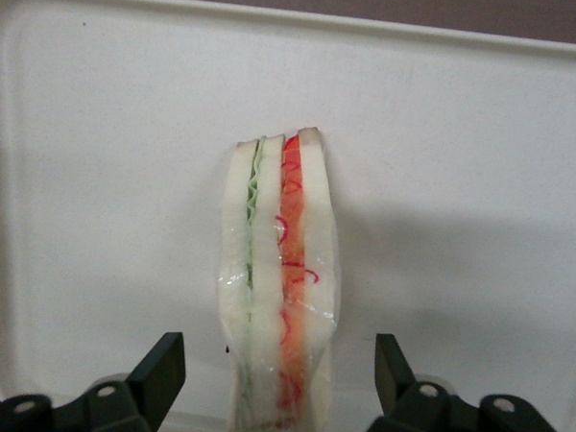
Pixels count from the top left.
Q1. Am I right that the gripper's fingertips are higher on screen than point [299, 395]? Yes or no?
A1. Yes.

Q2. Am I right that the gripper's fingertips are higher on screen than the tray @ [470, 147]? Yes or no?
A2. No.

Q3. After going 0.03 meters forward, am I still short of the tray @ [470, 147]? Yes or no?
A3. yes

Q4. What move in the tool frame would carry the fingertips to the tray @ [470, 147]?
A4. The gripper should go 0.100 meters right, 0.086 meters up and 0.052 meters forward.

